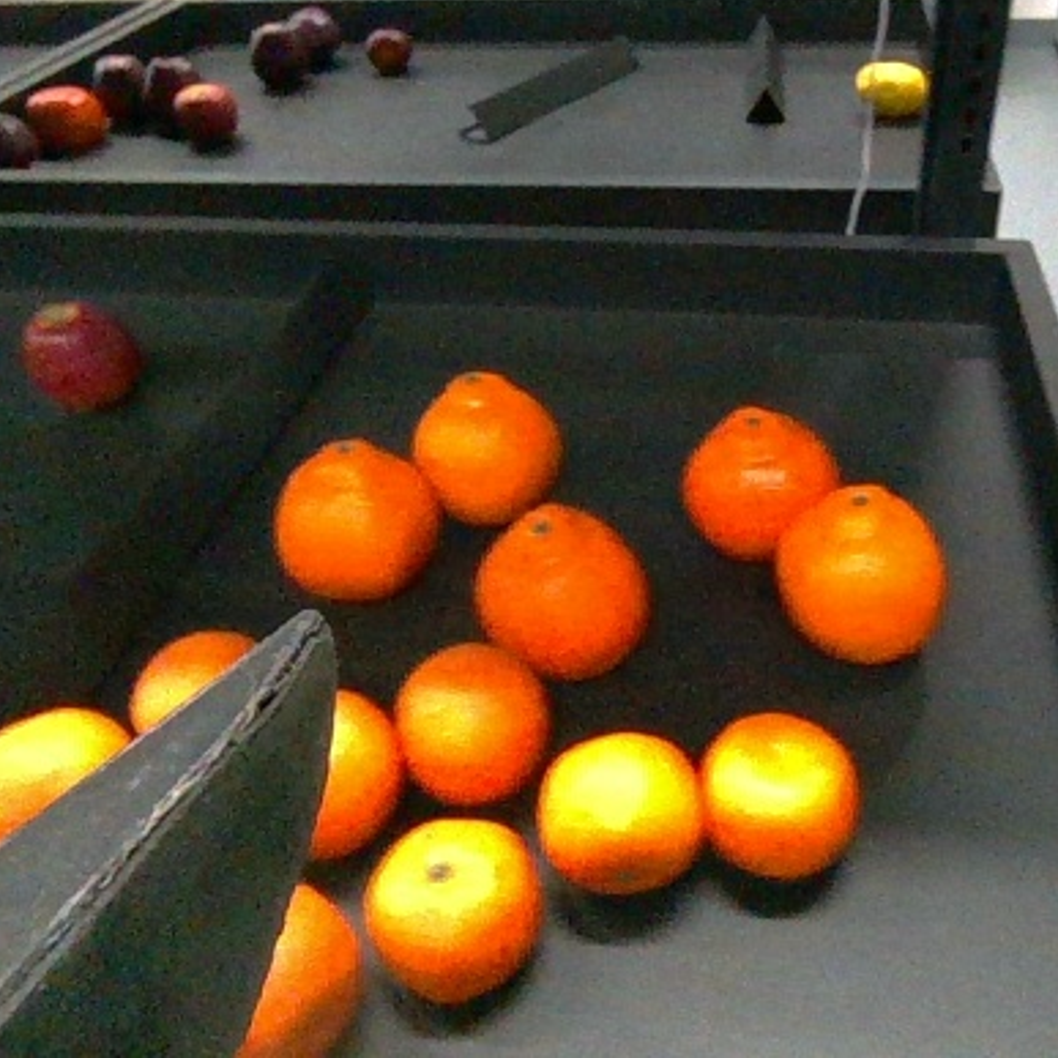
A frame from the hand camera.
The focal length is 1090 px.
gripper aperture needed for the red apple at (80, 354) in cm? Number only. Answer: 9.9
